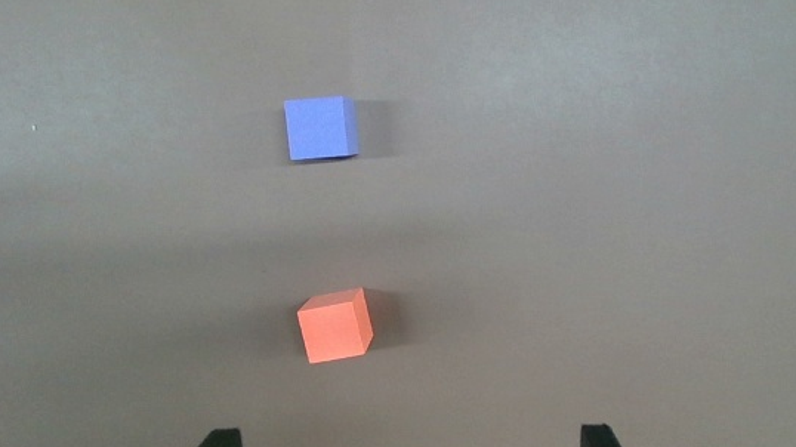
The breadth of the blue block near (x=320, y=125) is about three inches.
